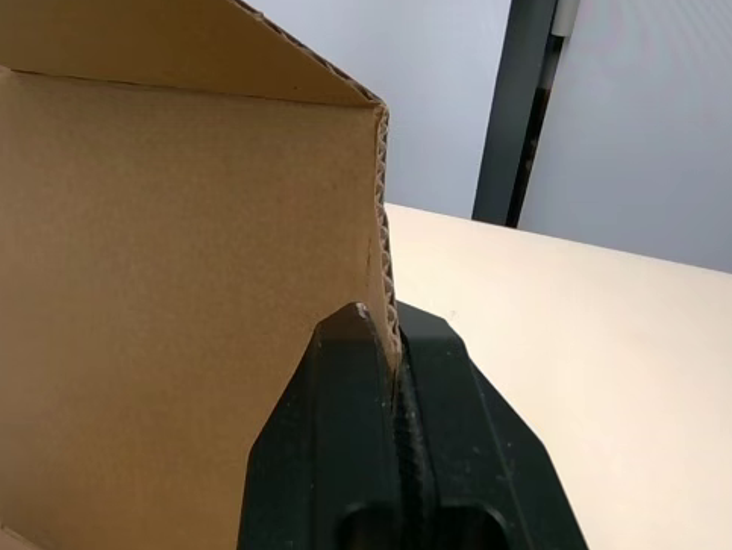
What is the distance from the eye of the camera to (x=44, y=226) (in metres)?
0.14

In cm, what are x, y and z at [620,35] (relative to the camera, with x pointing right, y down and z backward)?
(30.2, -28.5, -71.3)

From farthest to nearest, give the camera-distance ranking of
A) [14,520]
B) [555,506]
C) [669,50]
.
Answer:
1. [669,50]
2. [14,520]
3. [555,506]

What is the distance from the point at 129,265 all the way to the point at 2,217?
1.86 inches

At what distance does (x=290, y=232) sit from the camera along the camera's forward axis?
0.11 meters

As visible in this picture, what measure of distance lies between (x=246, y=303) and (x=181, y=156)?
0.03 meters

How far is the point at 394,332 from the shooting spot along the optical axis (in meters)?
0.08

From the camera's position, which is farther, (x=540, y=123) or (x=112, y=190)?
(x=540, y=123)

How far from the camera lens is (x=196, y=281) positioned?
0.417 ft

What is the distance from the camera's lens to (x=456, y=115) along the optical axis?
2.603 ft

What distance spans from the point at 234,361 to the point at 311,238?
39 mm

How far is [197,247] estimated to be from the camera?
0.12 m

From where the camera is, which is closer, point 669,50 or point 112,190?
point 112,190

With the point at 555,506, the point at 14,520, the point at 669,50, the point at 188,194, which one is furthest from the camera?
the point at 669,50

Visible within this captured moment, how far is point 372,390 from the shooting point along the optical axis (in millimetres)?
69

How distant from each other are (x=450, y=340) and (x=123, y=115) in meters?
0.08

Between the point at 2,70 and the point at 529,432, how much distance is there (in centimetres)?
13.5

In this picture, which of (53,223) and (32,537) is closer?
(53,223)

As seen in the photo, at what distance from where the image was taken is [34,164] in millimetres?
137

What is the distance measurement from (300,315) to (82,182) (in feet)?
0.20

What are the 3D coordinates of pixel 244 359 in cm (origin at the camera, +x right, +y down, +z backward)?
(-2.7, 1.9, -13.0)

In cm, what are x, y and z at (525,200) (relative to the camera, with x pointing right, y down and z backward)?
(22.5, -10.6, -85.7)

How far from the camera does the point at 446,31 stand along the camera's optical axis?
73.9 cm
